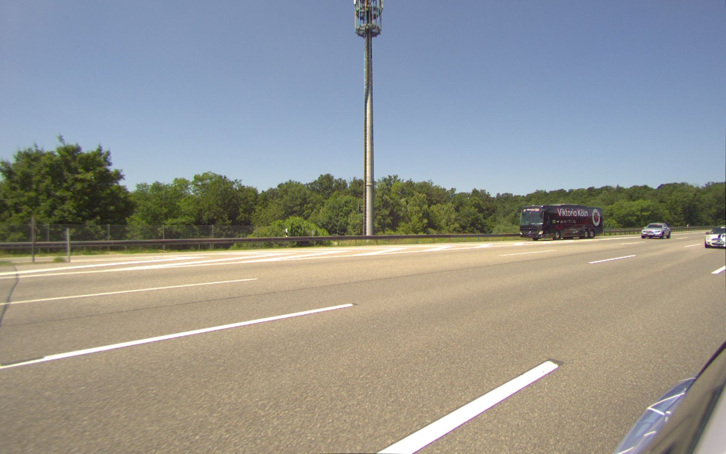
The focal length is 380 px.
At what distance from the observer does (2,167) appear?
73.0 feet

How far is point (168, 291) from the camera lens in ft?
25.4

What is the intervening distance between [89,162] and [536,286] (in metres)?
26.1

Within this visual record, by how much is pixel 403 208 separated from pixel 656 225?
136 ft

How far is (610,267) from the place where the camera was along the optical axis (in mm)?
12661

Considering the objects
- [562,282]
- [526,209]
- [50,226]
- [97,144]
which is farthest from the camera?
[526,209]

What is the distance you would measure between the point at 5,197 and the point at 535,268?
95.5 ft

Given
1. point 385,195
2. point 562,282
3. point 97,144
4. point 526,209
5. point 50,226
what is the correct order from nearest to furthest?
point 562,282, point 50,226, point 97,144, point 526,209, point 385,195

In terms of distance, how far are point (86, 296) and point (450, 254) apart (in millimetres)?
13654

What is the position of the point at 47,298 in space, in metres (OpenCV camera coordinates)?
(-5.80, 1.36, 6.99)

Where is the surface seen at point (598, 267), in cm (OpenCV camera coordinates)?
(803, 145, 1257)

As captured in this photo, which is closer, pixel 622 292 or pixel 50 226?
pixel 622 292

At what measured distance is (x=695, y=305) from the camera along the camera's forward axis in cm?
689

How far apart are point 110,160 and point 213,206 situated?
5571 centimetres

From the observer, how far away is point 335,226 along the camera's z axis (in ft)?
213

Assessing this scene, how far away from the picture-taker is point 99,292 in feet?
24.8

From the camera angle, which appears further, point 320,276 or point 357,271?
point 357,271

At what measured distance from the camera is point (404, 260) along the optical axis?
14.6 metres

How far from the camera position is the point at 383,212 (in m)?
66.3

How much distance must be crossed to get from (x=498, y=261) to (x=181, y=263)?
37.7 feet

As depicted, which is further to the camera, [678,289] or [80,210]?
[80,210]

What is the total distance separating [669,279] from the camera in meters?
10.0

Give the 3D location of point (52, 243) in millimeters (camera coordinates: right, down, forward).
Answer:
(-16474, 1085, 20224)
